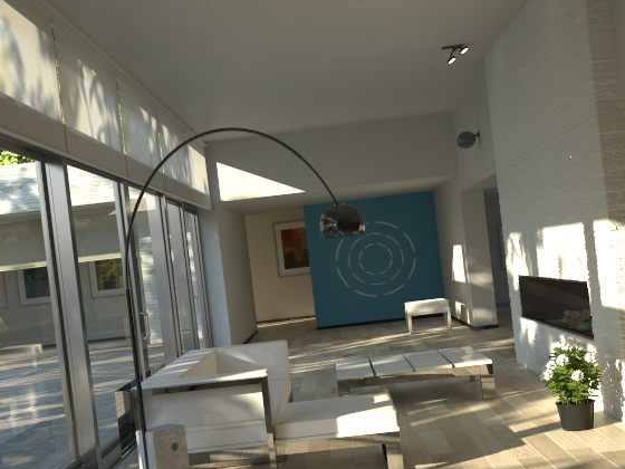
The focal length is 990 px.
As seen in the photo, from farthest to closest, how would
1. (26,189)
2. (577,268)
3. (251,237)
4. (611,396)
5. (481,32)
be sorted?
(251,237)
(481,32)
(577,268)
(611,396)
(26,189)

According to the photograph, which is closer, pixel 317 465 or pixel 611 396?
pixel 317 465

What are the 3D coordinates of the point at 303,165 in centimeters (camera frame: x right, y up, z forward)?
(-14, 96, 1394)

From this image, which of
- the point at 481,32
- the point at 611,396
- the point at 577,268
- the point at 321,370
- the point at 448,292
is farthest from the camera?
the point at 448,292

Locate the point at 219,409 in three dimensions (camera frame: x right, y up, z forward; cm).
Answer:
(-52, -97, 542)

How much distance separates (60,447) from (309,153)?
8.51 m

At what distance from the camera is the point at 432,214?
17.3m

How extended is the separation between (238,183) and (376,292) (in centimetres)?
435

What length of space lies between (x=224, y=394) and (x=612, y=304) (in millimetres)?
2544

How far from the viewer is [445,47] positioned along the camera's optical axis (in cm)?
922

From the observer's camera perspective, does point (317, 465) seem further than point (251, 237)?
No

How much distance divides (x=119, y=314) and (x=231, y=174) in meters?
6.54

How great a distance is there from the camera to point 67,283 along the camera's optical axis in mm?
6270

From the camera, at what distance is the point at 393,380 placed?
773 cm

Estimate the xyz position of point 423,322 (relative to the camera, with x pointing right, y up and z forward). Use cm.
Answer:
(184, -146, 1643)

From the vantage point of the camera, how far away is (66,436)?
19.9 ft

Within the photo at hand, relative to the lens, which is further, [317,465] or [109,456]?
[109,456]

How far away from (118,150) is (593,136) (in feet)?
12.2

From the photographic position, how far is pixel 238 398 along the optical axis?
17.8 ft

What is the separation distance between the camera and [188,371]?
6.08 metres

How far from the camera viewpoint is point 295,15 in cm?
738

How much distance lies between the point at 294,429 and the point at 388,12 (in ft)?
11.9

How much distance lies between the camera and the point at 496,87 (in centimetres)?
944
